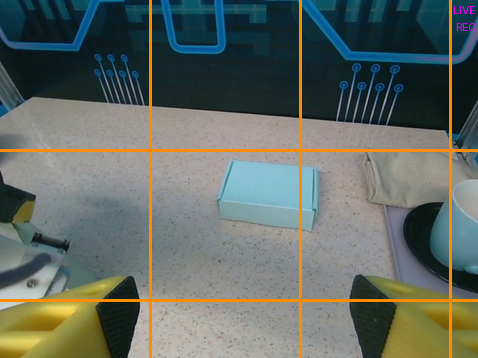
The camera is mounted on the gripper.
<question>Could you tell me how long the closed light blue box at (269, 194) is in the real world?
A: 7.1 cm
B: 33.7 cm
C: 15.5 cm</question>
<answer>C</answer>
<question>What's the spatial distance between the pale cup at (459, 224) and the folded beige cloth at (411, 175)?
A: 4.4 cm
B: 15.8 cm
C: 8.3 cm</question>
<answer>B</answer>
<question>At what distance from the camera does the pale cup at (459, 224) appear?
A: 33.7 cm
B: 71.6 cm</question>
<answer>A</answer>
